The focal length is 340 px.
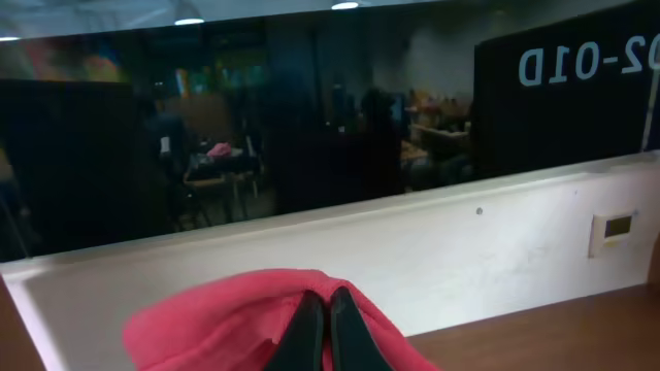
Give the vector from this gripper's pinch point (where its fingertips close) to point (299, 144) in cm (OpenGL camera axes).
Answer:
(-6.8, 12.3, -62.8)

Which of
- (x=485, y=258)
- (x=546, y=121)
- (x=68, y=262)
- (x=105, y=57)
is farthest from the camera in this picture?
(x=485, y=258)

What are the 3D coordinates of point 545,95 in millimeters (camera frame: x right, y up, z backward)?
(499, 212, -776)

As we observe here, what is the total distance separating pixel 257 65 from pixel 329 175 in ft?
0.903

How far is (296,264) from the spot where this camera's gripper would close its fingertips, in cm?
71.2

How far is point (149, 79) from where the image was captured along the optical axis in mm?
636

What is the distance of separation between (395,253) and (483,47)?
505 mm

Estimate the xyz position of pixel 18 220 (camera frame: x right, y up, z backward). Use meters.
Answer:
(-0.622, -0.067, -0.658)

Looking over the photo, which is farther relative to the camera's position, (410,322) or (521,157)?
(410,322)

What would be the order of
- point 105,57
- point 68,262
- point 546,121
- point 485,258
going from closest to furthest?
point 105,57
point 68,262
point 546,121
point 485,258

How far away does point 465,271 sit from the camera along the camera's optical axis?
2.870 ft

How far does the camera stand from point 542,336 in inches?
33.25

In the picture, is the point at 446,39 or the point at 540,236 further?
the point at 540,236

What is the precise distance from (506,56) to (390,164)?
1.143 feet

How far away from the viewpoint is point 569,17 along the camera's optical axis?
728mm

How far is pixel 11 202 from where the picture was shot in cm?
64.7

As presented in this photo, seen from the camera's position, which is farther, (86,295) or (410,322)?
(410,322)

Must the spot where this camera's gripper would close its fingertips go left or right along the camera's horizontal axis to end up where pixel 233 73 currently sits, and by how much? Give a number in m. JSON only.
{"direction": "left", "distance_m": 0.192}

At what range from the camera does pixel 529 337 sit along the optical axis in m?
0.846

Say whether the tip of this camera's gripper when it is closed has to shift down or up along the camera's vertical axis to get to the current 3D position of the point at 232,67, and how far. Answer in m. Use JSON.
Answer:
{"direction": "up", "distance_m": 0.266}

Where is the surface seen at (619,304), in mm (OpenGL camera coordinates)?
(798, -329, -919)

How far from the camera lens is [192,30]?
62.2cm

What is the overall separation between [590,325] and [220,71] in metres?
1.089

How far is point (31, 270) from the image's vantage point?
2.218 ft

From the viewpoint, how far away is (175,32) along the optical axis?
0.619 metres

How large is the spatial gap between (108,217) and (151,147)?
6.99 inches

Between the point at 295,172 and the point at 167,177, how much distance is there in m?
0.266
